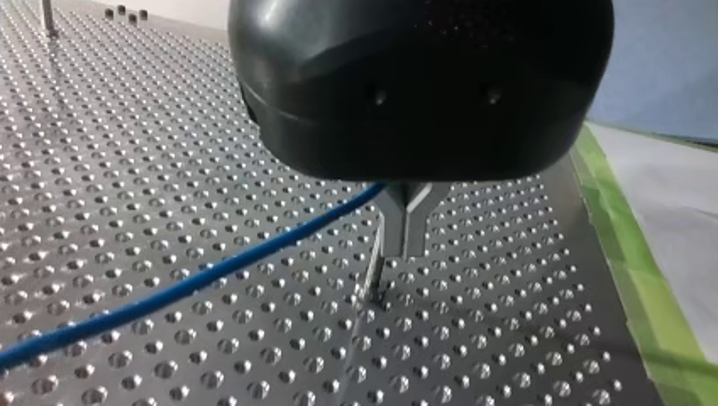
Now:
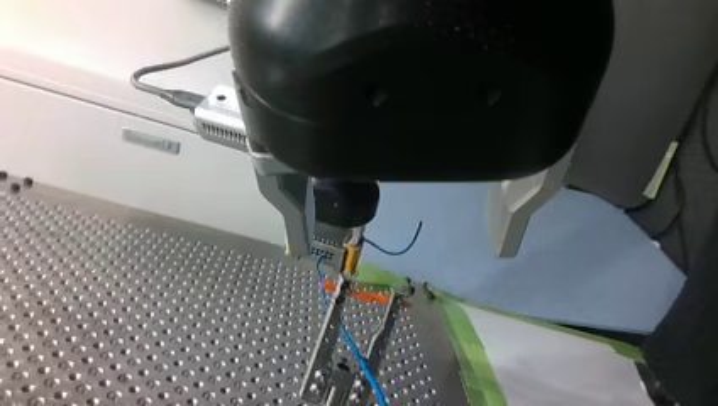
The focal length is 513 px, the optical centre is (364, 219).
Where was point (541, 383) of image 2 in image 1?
[671, 189]
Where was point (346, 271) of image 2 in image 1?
hidden
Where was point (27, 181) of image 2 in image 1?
[143, 14]
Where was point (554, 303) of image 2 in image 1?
[699, 122]
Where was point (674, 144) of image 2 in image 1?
out of view
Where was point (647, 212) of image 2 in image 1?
out of view
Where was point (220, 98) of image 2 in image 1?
out of view
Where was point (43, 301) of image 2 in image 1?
[159, 100]
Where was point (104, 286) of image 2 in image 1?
[212, 92]
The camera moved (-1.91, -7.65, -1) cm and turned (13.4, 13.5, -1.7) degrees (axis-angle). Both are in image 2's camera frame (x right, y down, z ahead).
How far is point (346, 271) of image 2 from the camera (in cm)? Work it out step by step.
Same point in image 1: hidden, so can't triangulate
Depth ≈ 44.1 cm
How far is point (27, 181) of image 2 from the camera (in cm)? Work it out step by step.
Same point in image 1: (143, 14)
Lens distortion: small
Corrected for the turn = (143, 14) rotated by (-13.4, -13.5, 1.7) degrees = (8, 117)
Parallax in y = 117 − 181 = -64 px
Pixels from centre = 117 − 219 = -102 px
Depth = (focal length × move down − pixels from centre × move ahead) ÷ parallax = (513 × (-7.65) − (-102) × (-1)) ÷ (-64) = (-3924.45 − 102) ÷ (-64) = -4026.45 ÷ (-64) = 62.9 cm
